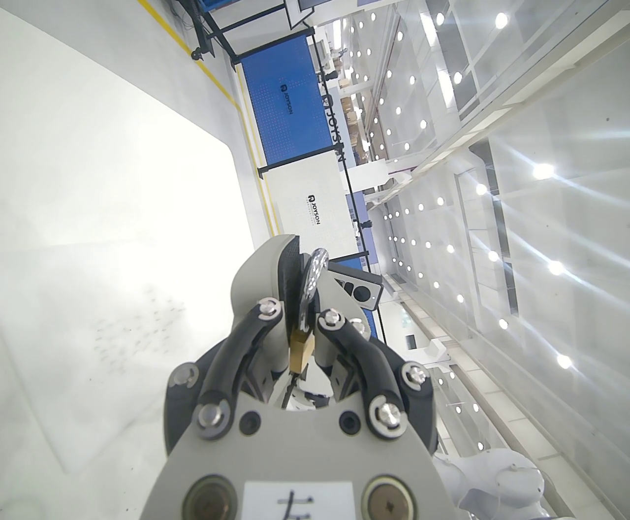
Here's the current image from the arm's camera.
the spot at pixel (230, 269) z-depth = 0.54 m
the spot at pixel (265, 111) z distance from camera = 3.00 m
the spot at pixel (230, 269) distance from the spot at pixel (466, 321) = 8.34 m
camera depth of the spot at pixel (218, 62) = 2.48 m
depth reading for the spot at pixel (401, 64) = 6.39 m
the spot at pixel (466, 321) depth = 6.94 m
